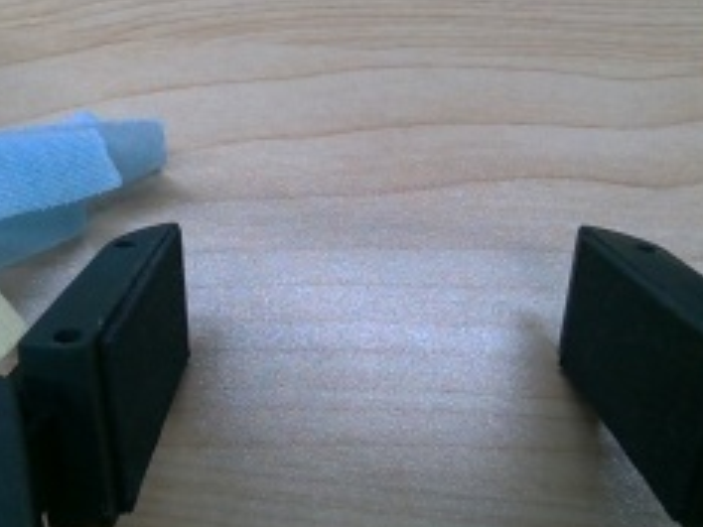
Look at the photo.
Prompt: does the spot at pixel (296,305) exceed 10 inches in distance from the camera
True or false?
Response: false

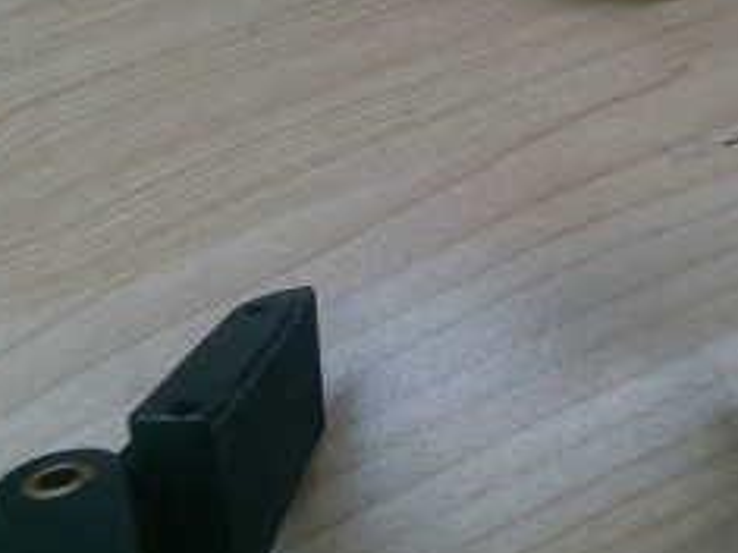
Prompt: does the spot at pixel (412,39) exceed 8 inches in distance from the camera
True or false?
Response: false

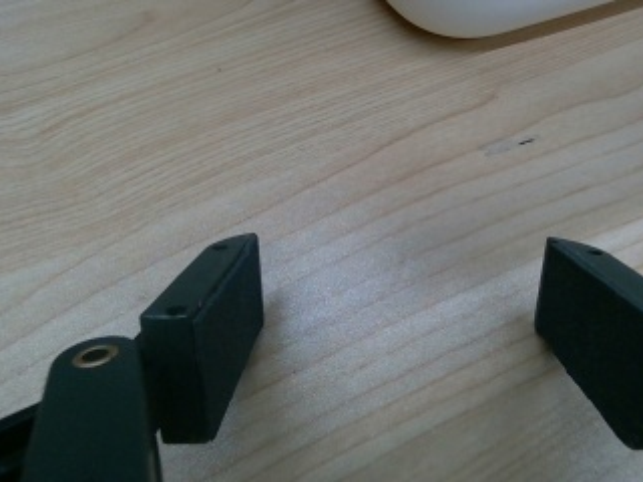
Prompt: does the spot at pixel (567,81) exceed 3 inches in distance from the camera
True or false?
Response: true

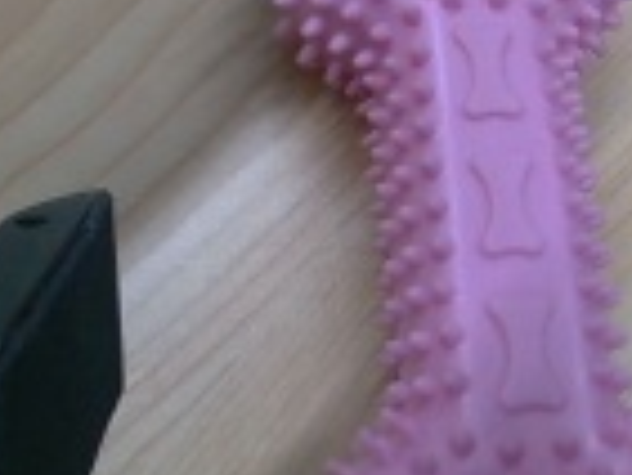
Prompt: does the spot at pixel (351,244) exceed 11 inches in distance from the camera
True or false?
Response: false

